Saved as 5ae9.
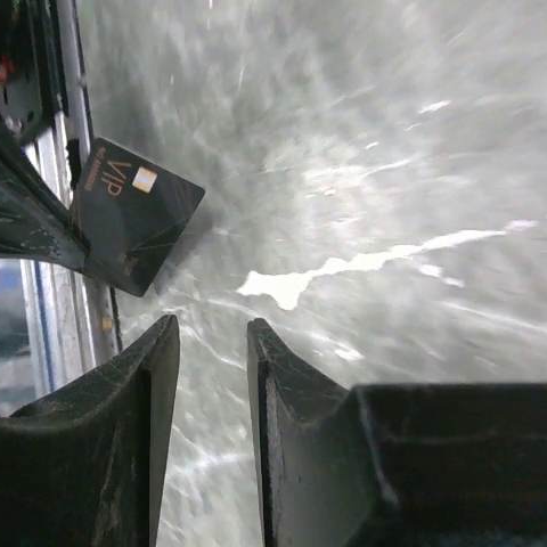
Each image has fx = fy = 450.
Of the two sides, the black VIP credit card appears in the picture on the left.
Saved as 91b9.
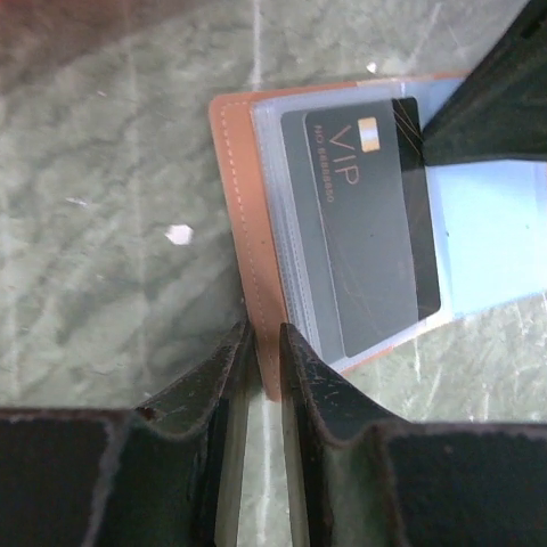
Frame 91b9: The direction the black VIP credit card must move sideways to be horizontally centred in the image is left.
